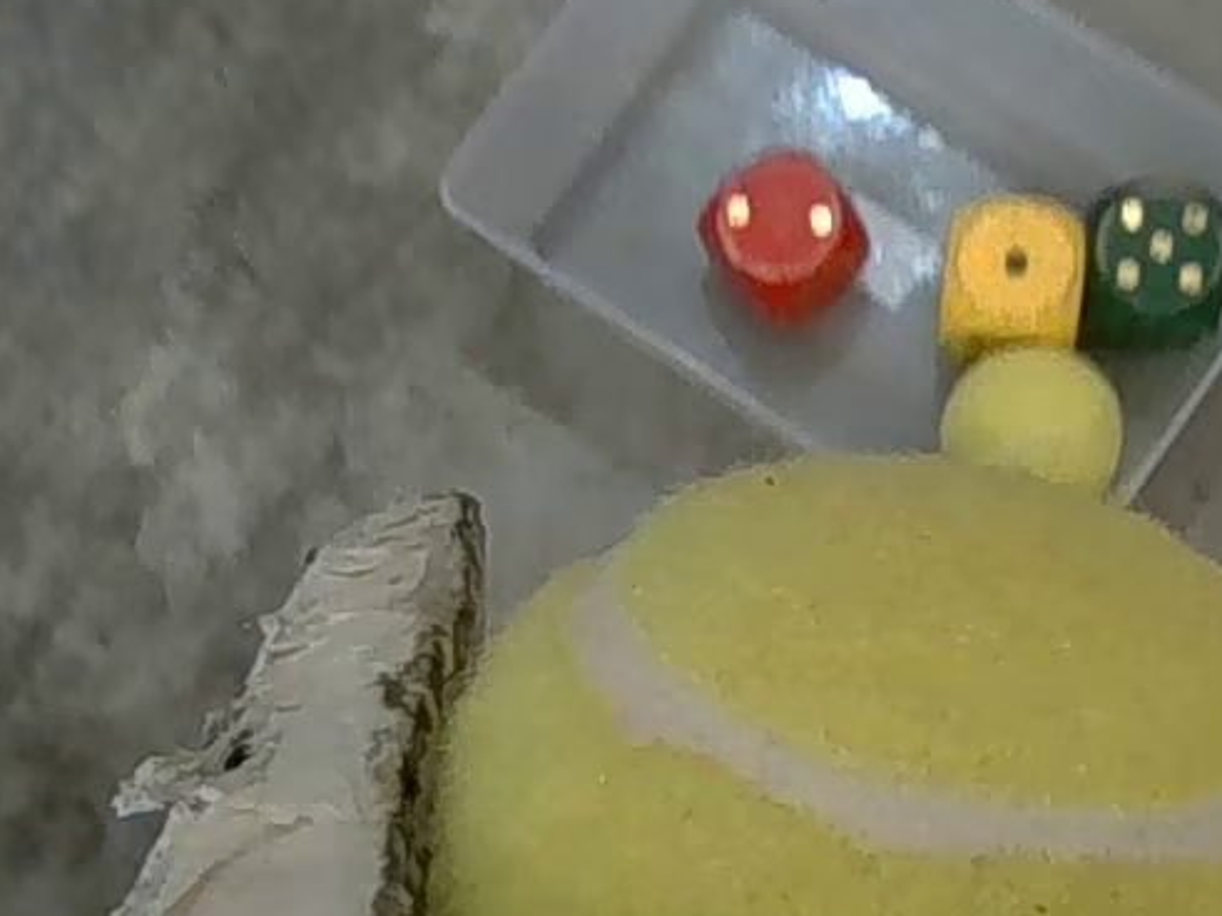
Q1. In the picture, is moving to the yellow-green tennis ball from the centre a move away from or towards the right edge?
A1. towards

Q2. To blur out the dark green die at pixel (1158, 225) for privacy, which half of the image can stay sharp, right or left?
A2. left

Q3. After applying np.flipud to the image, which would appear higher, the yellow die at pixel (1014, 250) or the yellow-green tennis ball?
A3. the yellow-green tennis ball

